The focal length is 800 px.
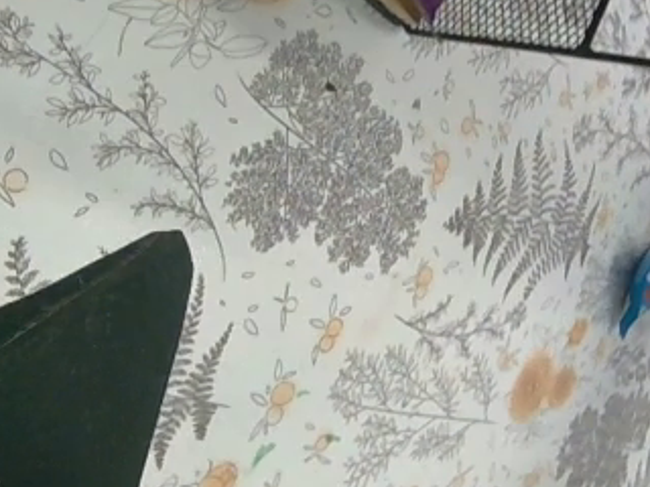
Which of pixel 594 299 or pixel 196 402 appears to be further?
pixel 594 299

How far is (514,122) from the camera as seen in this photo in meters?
0.42

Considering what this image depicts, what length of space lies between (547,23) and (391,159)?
13.2 centimetres

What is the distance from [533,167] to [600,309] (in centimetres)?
15.8

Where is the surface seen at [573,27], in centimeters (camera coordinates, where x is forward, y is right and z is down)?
(43.4, 14.3, -12.4)

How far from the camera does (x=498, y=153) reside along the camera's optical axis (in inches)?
16.49

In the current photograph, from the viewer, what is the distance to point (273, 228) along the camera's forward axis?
33.2cm

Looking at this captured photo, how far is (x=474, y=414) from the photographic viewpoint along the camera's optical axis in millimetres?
475

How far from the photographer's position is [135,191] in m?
0.29

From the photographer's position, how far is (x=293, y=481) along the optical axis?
1.265ft

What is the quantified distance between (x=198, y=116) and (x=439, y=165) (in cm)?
14.2

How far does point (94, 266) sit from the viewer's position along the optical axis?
0.13 metres

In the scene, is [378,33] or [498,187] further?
[498,187]

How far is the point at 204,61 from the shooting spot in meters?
0.29

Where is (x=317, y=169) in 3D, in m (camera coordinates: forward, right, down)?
(0.338, -0.002, -0.032)

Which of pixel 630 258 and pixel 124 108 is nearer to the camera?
pixel 124 108

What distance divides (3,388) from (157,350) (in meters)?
0.05

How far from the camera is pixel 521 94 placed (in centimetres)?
41.8

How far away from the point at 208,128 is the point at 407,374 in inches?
7.29

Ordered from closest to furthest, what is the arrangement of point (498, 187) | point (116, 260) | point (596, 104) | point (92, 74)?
1. point (116, 260)
2. point (92, 74)
3. point (498, 187)
4. point (596, 104)

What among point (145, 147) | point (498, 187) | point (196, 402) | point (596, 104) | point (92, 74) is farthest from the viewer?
point (596, 104)

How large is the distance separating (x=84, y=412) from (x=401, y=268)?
0.29m

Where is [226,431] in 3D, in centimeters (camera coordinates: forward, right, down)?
(34.8, -3.9, 7.7)
